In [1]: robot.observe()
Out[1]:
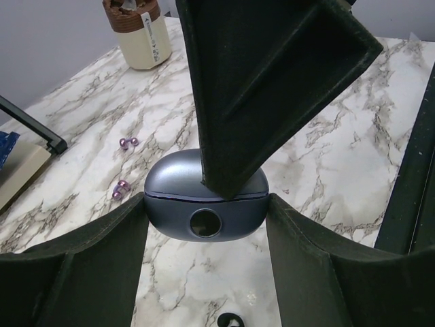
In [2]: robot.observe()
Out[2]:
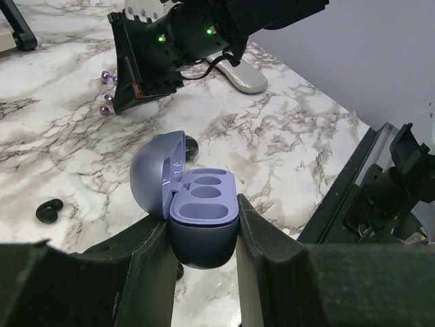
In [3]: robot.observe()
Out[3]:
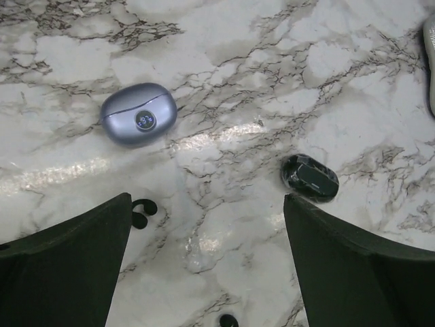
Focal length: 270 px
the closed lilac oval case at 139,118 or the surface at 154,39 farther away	surface at 154,39
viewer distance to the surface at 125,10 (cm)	24.0
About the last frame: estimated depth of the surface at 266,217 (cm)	27.4
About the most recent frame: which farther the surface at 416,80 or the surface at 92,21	surface at 416,80
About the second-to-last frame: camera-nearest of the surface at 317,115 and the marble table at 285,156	marble table at 285,156
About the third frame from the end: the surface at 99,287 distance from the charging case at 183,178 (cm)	5.7
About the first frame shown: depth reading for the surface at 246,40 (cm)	9.0
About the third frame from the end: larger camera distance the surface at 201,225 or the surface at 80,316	surface at 201,225
